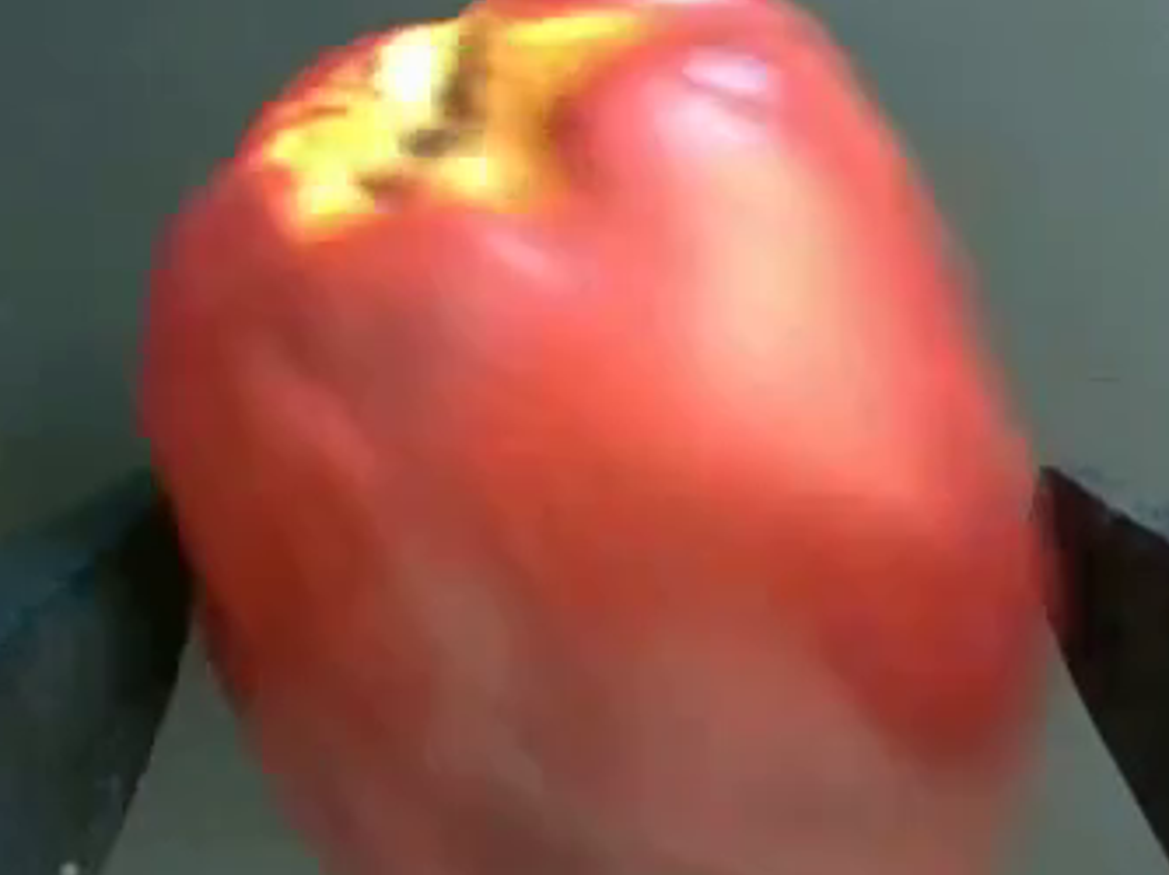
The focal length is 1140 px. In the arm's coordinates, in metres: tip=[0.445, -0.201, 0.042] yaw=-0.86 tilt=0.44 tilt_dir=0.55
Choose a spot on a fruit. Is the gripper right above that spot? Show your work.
Fruit: at (579, 414)
Where the gripper would land: (653, 533)
Error right in the picture: about -0.011 m
Error up in the picture: about 0.011 m
Picture right, in the arm's axes = (cos(yaw), sin(yaw)) = (cos(-0.86), sin(-0.86)) = (0.652, -0.758)
Picture up, in the arm's axes = (-sin(yaw), cos(yaw)) = (0.758, 0.652)
Move = error right * picture right + error up * picture up = -0.011 * (0.652, -0.758) + 0.011 * (0.758, 0.652) = (0.001, 0.016) m
New position = tip + move = (0.445, -0.201) + (0.001, 0.016) = (0.446, -0.185) m
Length of the move = sqrt(0.001^2 + 0.016^2) = 0.016 m
Lined up (within 0.02 m)? 0.016 < 0.02, so yes
